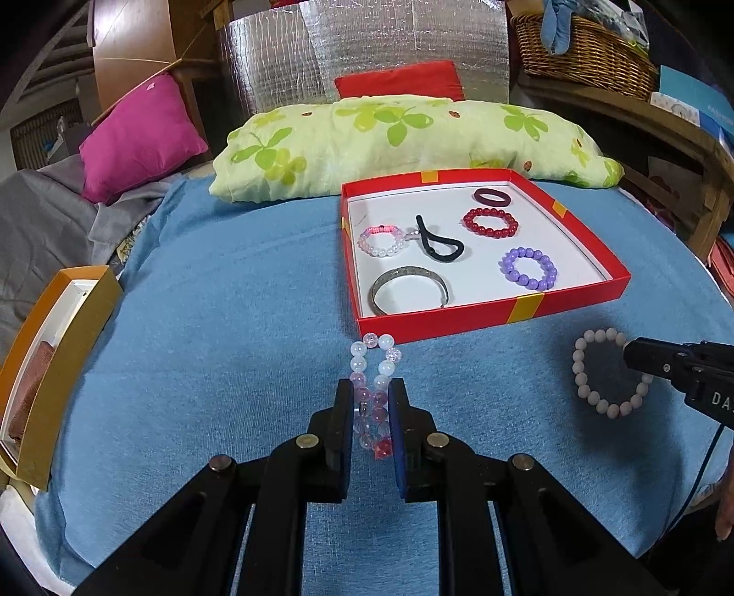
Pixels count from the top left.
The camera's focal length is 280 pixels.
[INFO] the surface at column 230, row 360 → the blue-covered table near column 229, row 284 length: 4 in
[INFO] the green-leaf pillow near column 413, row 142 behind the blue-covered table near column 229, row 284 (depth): 3 in
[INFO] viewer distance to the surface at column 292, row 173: 15 in
